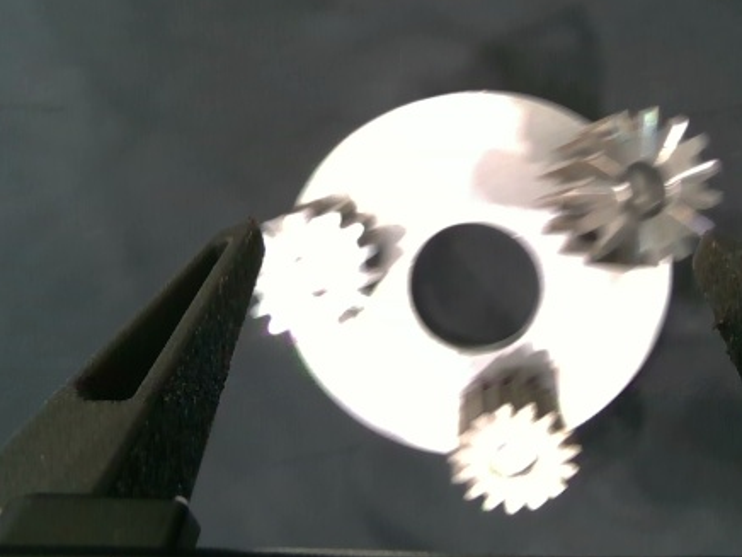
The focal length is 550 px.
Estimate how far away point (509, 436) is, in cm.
18.6
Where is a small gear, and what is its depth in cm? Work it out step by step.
Location: (632, 176)
Opposite edges: (627, 261), (636, 117)
Apparent span = sqrt((636 - 627)^2 + (261 - 117)^2) = 144 px
Physical span ≈ 4.0 cm
Depth = focal length * physical span / apparent span = 550 * 4.0 / 144 = 15.3 cm
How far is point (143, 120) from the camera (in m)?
0.198
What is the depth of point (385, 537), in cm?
24.3
